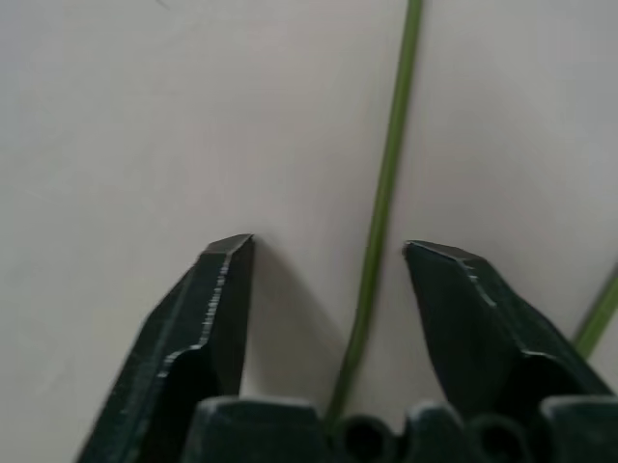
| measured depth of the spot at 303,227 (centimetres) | 10.6 |
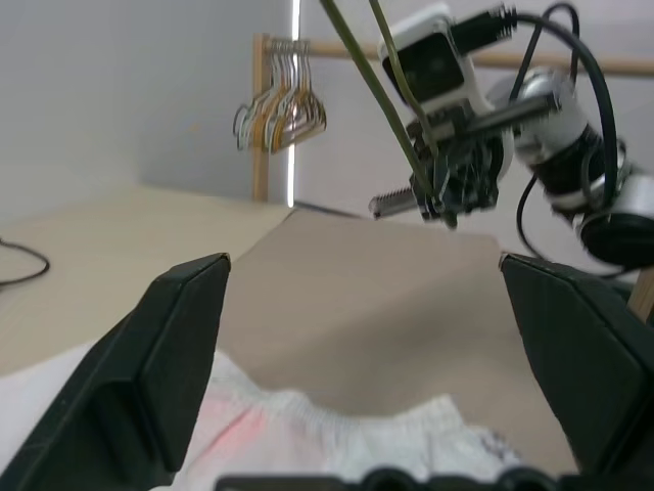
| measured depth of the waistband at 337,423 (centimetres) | 29.7 |
